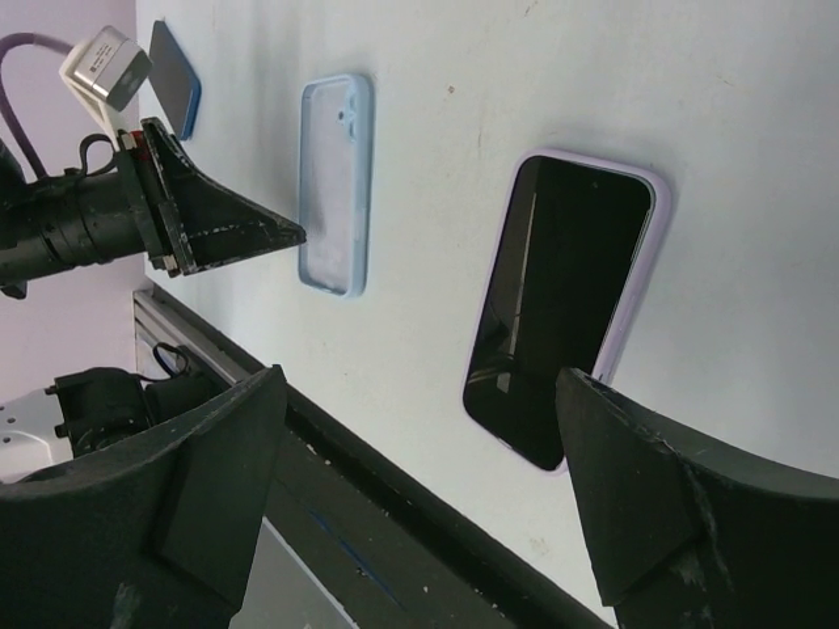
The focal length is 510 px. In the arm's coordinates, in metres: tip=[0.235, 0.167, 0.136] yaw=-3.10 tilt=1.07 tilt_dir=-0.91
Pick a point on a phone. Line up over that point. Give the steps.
Phone: pixel (586, 219)
Where the gripper would land: (605, 338)
Error right in the image ≈ -0.009 m
Error up in the image ≈ 0.051 m
Image right, in the arm's axes = (cos(yaw), sin(yaw)) = (cos(-3.10), sin(-3.10)) = (-0.999, -0.042)
Image up, in the arm's axes = (-sin(yaw), cos(yaw)) = (0.042, -0.999)
Move = error right × image right + error up × image up = -0.009 × (-0.999, -0.042) + 0.051 × (0.042, -0.999) = (0.011, -0.051) m
Target = tip + move = (0.235, 0.167) + (0.011, -0.051) = (0.246, 0.116) m
Length of the move = √(0.011² + (-0.051)²) = 0.052 m
Lined up to begin with (within 0.02 m)? 0.052 ≥ 0.02, so no
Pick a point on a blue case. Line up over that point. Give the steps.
Blue case: pixel (336, 112)
Where the gripper would land: (605, 338)
Error right in the image ≈ -0.209 m
Error up in the image ≈ 0.143 m
Image right, in the arm's axes = (cos(yaw), sin(yaw)) = (cos(-3.10), sin(-3.10)) = (-0.999, -0.042)
Image up, in the arm's axes = (-sin(yaw), cos(yaw)) = (0.042, -0.999)
Move = error right × image right + error up × image up = -0.209 × (-0.999, -0.042) + 0.143 × (0.042, -0.999) = (0.215, -0.134) m
Target = tip + move = (0.235, 0.167) + (0.215, -0.134) = (0.450, 0.033) m
Length of the move = √(0.215² + (-0.134)²) = 0.253 m
Lined up to begin with (within 0.02 m)? 0.253 ≥ 0.02, so no
